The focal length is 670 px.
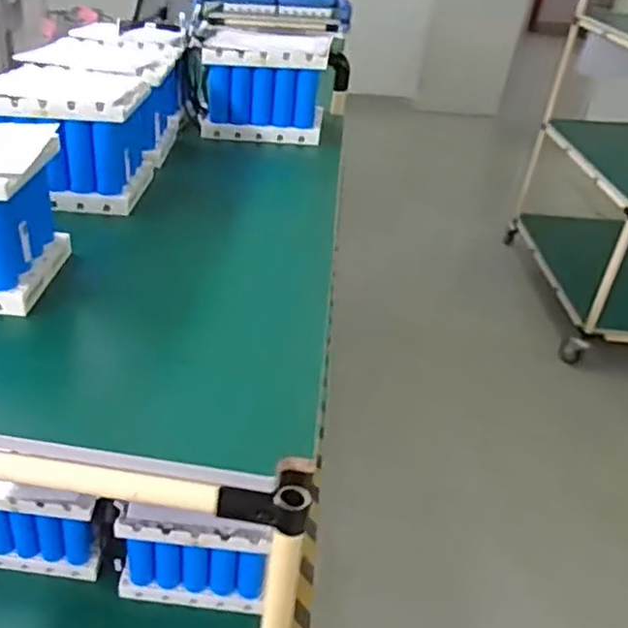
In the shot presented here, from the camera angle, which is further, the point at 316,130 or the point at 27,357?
the point at 316,130

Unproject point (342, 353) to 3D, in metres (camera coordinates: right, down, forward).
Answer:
(0.089, 0.151, 2.567)

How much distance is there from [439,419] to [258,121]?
1370 mm

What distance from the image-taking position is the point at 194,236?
964 mm

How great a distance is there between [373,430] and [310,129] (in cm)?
125.5

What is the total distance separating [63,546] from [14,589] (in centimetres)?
10.8

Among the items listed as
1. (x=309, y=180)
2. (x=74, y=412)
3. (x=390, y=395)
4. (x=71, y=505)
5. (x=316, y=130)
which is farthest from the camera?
(x=390, y=395)

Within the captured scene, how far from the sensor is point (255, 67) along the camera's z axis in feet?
4.356

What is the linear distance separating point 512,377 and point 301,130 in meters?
1.563

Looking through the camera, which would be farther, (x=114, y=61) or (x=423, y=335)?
(x=423, y=335)

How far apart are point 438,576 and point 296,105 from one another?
1212mm

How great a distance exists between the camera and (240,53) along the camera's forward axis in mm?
1314

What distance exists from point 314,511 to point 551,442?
87.5 centimetres

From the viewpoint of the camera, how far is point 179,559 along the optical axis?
3.143 feet

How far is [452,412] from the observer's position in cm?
241.1

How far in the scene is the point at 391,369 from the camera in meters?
2.549

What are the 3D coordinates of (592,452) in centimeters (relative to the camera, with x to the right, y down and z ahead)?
(88.2, 45.9, 237.2)

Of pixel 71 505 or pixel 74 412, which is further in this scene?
pixel 71 505

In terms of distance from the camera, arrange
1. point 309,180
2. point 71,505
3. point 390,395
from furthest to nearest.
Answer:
1. point 390,395
2. point 309,180
3. point 71,505

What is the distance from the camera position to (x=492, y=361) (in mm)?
2700

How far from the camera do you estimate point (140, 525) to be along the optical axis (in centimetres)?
91.5

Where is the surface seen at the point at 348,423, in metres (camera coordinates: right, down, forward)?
(0.104, 0.384, 2.362)

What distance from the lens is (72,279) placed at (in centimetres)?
79.5
